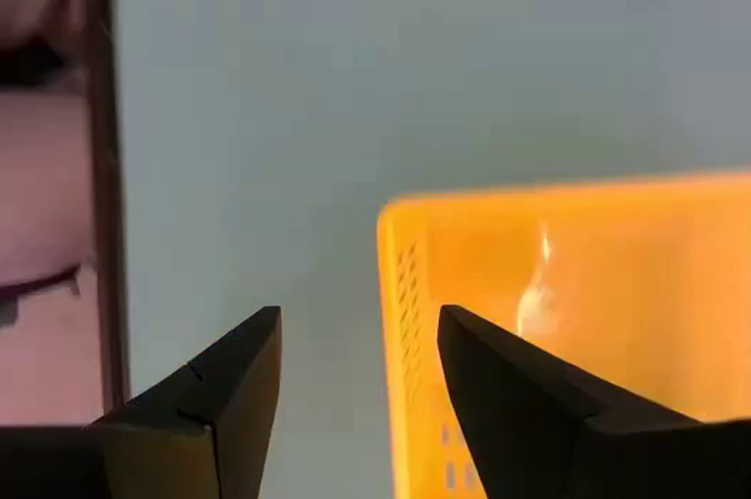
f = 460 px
Q: Check the distance from my fingertips to the yellow basket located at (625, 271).
A: Approximately 0.138 m.
